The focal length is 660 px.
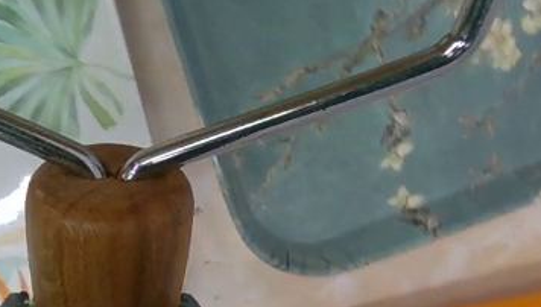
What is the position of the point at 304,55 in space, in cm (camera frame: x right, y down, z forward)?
(1.3, -4.2, 29.8)

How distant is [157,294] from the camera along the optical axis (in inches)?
4.29

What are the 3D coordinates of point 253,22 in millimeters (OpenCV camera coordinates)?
(-9, -55, 288)

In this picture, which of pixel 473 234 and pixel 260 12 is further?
pixel 473 234

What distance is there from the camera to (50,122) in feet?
0.885

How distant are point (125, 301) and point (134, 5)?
192mm

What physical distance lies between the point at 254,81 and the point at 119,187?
196 mm

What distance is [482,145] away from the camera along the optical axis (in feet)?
1.094

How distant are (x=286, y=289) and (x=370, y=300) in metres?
0.045

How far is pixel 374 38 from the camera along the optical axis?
1.002ft

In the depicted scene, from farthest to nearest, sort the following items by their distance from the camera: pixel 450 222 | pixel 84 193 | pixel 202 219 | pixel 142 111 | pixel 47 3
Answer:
pixel 450 222
pixel 202 219
pixel 142 111
pixel 47 3
pixel 84 193

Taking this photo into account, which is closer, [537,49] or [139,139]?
[139,139]

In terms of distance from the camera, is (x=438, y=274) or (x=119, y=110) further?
(x=438, y=274)

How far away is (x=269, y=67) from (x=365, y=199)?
0.258 ft

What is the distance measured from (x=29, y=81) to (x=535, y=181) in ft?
0.773

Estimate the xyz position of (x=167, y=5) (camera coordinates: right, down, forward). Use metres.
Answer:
(-0.043, -0.061, 0.273)

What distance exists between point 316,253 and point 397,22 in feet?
0.352

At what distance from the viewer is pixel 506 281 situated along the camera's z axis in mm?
362

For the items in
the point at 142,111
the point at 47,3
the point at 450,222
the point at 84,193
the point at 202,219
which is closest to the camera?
the point at 84,193

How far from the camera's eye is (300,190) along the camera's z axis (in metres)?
0.312

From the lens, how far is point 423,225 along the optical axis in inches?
12.81

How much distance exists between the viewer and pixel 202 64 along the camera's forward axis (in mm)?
285

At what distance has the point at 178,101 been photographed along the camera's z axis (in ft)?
0.946
